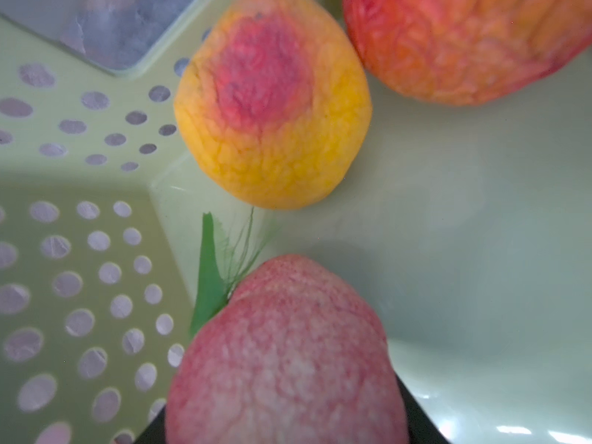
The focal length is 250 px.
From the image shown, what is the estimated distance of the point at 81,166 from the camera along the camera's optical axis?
0.11 meters

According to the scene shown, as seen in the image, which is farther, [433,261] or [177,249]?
[177,249]

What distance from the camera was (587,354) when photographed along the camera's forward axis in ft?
0.28

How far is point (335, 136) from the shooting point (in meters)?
0.07

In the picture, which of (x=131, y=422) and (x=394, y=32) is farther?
(x=131, y=422)

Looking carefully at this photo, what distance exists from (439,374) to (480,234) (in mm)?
54

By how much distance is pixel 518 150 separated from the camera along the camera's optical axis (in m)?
0.09

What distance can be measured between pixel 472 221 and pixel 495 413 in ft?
0.22

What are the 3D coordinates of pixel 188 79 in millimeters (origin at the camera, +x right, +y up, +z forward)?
(-30, 37, 69)

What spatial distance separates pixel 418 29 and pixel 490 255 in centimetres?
7.6

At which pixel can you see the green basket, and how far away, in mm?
(61, 268), 93 mm

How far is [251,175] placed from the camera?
0.228 ft

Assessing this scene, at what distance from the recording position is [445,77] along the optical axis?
0.07m

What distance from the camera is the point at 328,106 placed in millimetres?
65

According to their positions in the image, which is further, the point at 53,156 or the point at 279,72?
the point at 53,156

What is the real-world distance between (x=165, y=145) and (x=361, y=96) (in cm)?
10.1

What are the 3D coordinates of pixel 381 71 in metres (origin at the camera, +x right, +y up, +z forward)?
(0.025, 0.042, 0.074)

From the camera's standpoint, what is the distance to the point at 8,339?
75mm

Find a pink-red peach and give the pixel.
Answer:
(282, 345)
